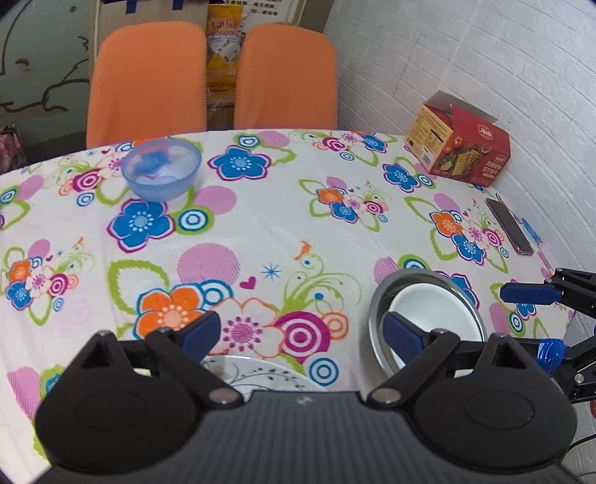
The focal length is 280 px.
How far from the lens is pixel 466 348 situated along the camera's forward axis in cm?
8.4

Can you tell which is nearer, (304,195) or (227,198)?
(227,198)

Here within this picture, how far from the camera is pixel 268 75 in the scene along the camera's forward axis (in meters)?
0.77

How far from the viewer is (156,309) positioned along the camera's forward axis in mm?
224

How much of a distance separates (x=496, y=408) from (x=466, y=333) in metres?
0.24

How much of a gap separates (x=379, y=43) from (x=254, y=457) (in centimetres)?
116.2

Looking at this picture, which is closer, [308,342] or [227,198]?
[308,342]

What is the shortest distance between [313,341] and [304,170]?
10.44 inches

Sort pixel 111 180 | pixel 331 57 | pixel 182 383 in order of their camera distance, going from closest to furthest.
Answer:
pixel 182 383 → pixel 111 180 → pixel 331 57

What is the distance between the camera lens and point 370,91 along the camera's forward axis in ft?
3.07

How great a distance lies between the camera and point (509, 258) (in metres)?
0.43

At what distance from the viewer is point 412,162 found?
0.54 m

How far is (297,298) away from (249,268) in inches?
2.27

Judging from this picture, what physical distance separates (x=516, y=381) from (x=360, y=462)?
48mm

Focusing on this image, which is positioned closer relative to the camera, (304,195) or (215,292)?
(215,292)

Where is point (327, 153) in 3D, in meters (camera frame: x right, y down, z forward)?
(0.035, -0.165, 0.467)

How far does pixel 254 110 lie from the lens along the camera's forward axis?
2.654 ft

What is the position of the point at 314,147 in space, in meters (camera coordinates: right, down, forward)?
(0.012, -0.176, 0.467)

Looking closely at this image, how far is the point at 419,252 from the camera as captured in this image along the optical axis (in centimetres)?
36.7

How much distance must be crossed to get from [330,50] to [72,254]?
3.226ft

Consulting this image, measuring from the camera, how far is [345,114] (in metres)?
1.10

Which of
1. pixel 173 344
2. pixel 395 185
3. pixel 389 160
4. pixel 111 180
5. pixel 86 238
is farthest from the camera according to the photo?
pixel 389 160

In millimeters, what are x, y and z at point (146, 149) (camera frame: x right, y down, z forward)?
(-207, -127, 299)
